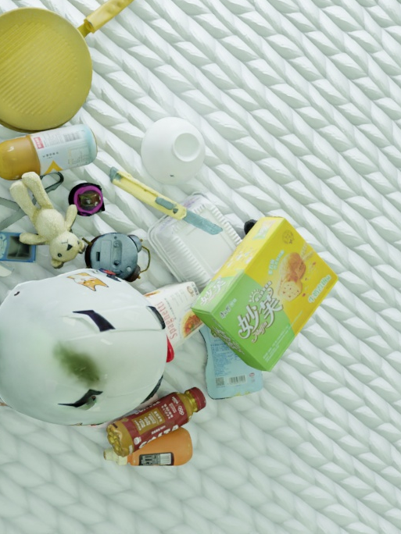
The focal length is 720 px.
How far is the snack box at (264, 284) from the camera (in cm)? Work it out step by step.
Endpoints: (305, 240), (225, 343)
Actual size ≈ 21.6 cm
Apparent size = √((305 − 225)² + (343 − 240)²) = 130 px
Depth = focal length × actual size / apparent size = 720 × 21.6 / 130 = 119.6 cm
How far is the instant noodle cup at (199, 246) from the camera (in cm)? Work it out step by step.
Endpoints: (161, 218), (211, 279)
Actual size ≈ 13.5 cm
Apparent size = √((211 − 161)² + (279 − 218)²) = 79 px
Depth = focal length × actual size / apparent size = 720 × 13.5 / 79 = 123.0 cm
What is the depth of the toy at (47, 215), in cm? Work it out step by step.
Endpoints: (9, 188), (84, 250)
Actual size ≈ 15.2 cm
Apparent size = √((84 − 9)² + (250 − 188)²) = 97 px
Depth = focal length × actual size / apparent size = 720 × 15.2 / 97 = 112.8 cm
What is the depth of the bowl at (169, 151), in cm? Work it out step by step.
Endpoints: (173, 117), (173, 184)
Actual size ≈ 11.5 cm
Apparent size = 184 − 117 = 67 px
Depth = focal length × actual size / apparent size = 720 × 11.5 / 67 = 123.6 cm
